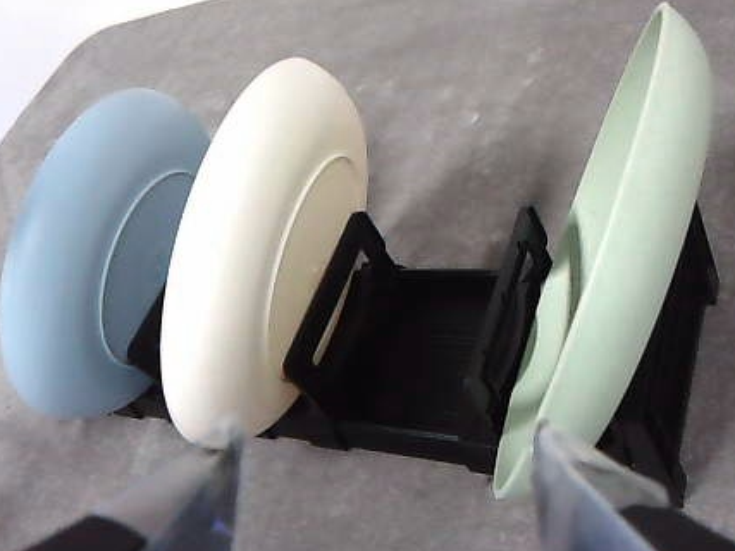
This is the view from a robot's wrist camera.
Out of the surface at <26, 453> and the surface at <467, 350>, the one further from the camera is the surface at <26, 453>.
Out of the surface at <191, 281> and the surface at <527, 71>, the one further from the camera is the surface at <527, 71>.
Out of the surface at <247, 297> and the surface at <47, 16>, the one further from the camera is the surface at <47, 16>.
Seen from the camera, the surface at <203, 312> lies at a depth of 30.9cm.
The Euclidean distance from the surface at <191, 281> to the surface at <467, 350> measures 17.7cm.
